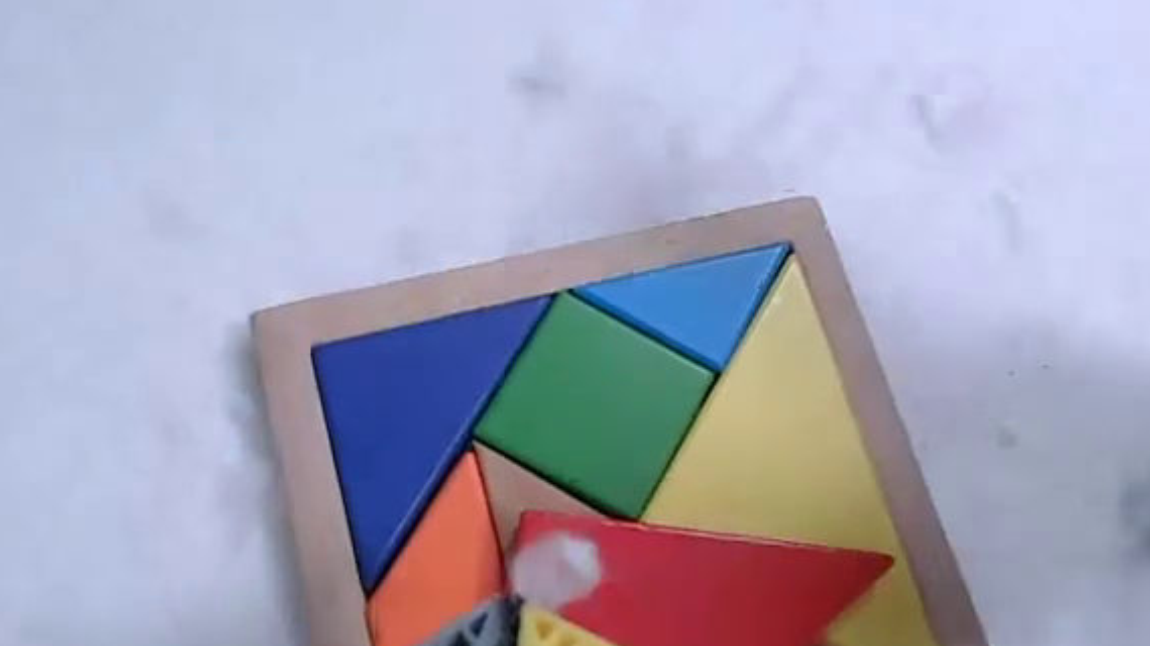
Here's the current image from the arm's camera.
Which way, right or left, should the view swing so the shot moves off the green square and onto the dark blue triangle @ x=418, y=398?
Left.
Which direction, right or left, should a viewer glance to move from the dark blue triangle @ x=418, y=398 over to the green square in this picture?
Right.
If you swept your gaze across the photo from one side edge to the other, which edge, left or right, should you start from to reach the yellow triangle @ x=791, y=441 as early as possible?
Right.
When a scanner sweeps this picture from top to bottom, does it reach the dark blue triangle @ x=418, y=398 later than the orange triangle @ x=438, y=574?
No.
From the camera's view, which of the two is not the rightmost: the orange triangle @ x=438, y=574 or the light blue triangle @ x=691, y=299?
The orange triangle.
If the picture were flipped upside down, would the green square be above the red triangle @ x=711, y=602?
No.
